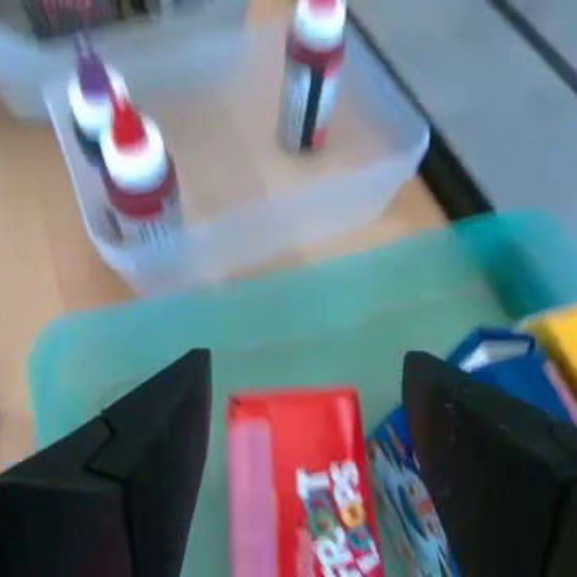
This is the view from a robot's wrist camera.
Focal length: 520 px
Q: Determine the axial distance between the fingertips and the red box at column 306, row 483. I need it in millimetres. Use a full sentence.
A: Counting only the direction the gripper points, the red box at column 306, row 483 is ahead of the jaw tips by 14 mm.
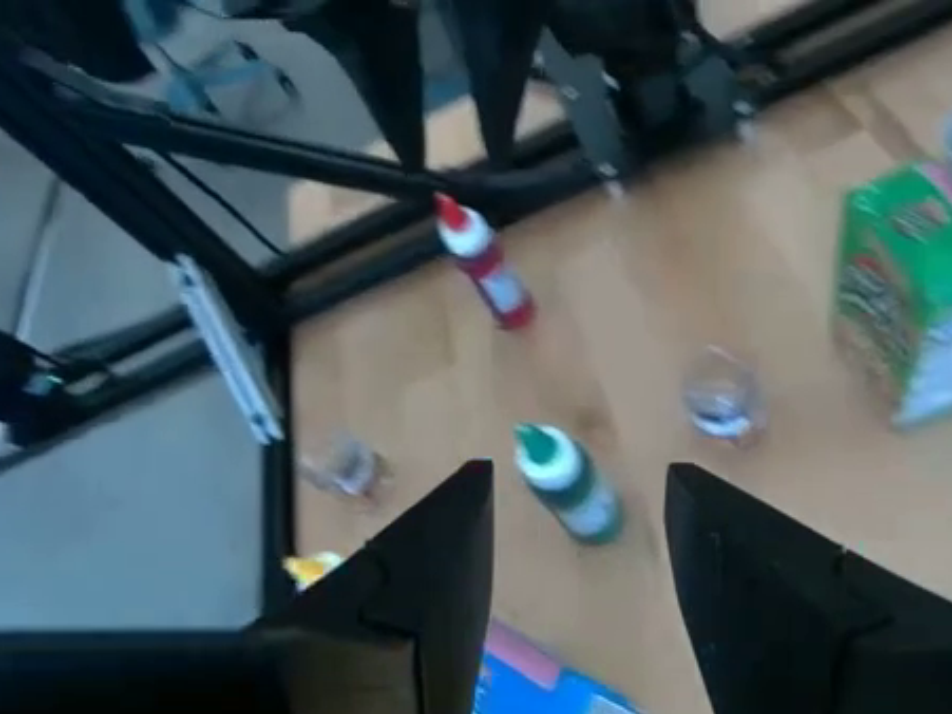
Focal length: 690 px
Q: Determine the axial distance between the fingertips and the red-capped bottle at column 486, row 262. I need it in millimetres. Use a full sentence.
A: Counting only the direction the gripper points, the red-capped bottle at column 486, row 262 is ahead of the jaw tips by 347 mm.
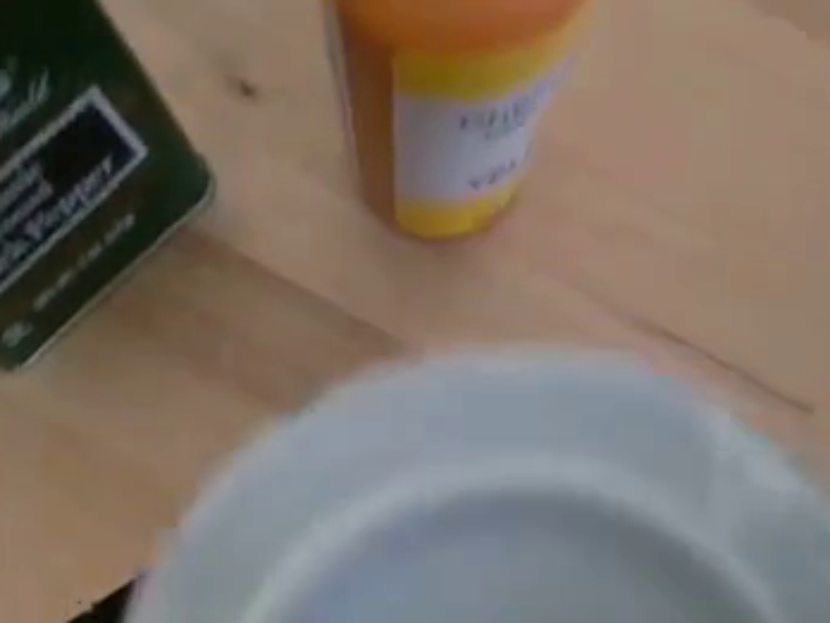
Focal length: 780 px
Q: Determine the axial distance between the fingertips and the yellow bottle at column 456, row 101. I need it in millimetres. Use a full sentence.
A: Counting only the direction the gripper points, the yellow bottle at column 456, row 101 is ahead of the jaw tips by 10 mm.
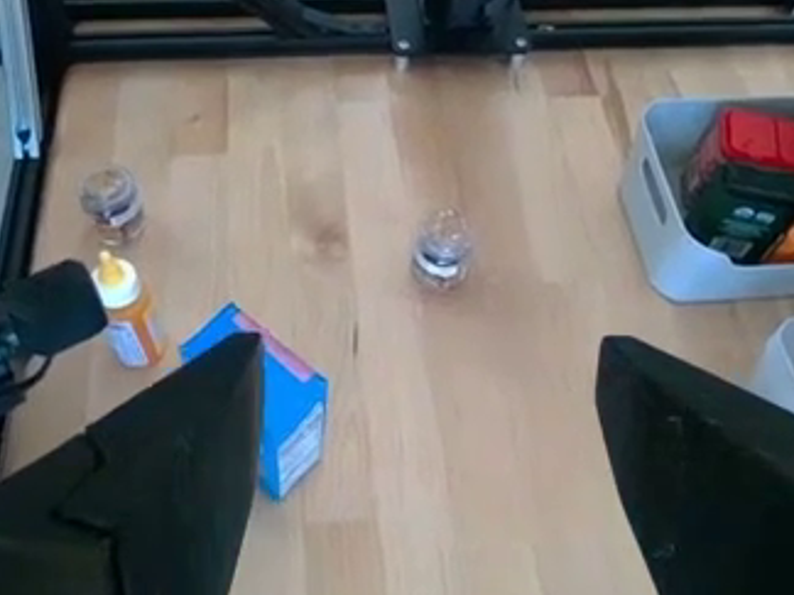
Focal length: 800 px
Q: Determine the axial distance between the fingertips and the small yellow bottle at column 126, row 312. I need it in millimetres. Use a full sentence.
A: Counting only the direction the gripper points, the small yellow bottle at column 126, row 312 is ahead of the jaw tips by 344 mm.
